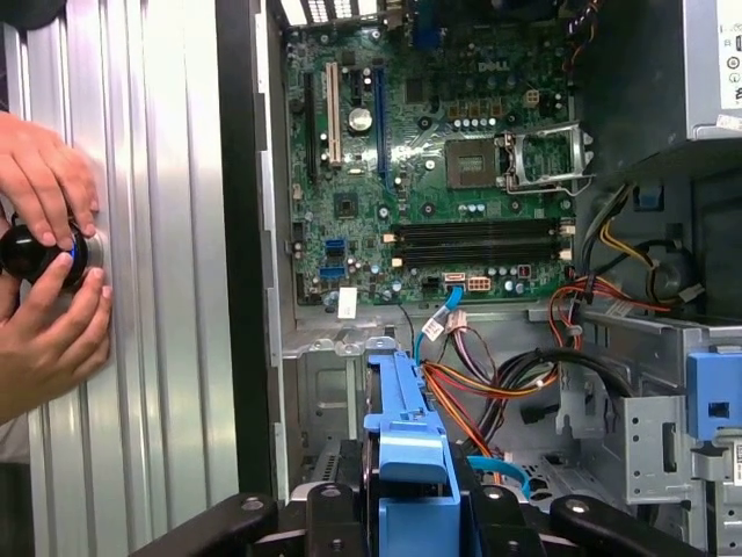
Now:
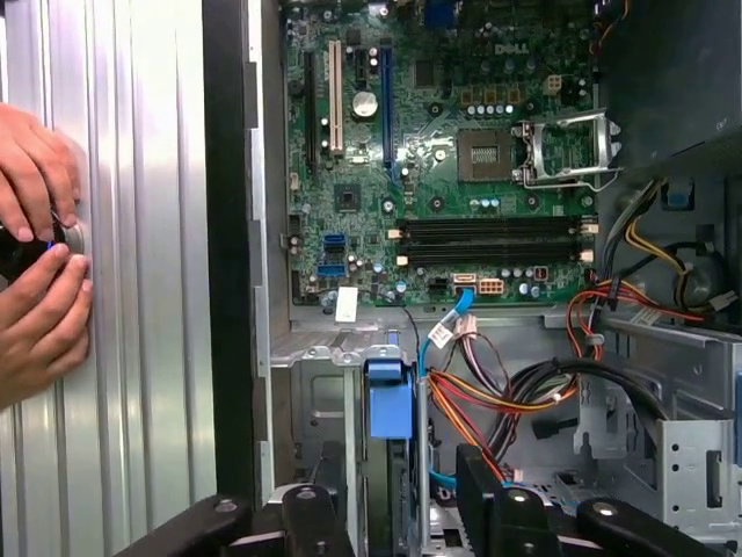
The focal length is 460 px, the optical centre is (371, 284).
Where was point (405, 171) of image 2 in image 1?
[398, 180]
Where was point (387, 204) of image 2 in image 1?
[383, 211]
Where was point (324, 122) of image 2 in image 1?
[323, 137]
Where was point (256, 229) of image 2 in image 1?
[267, 238]
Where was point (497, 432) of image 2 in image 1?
[486, 416]
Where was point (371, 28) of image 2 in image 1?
[364, 49]
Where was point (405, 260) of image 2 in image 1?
[399, 262]
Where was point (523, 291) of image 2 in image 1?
[508, 288]
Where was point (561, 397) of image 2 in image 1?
[544, 383]
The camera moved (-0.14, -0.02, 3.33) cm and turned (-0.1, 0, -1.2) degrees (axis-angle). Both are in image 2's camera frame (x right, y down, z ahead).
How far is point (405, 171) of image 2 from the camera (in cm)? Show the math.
In image 1: (398, 180)
Lens distortion: small
With the camera's turn undone = (398, 180) rotated by (0.1, 0, 1.2) degrees = (400, 180)
Disparity in y = 180 - 171 = 9 px, too small to triangulate
Estimated depth ≈ 35.5 cm
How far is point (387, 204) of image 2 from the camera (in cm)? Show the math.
In image 1: (383, 211)
Lens distortion: small
With the camera's turn undone = (383, 211) rotated by (0.1, 0, 1.2) degrees = (385, 210)
Disparity in y = 210 - 204 = 6 px, too small to triangulate
Estimated depth ≈ 36.5 cm
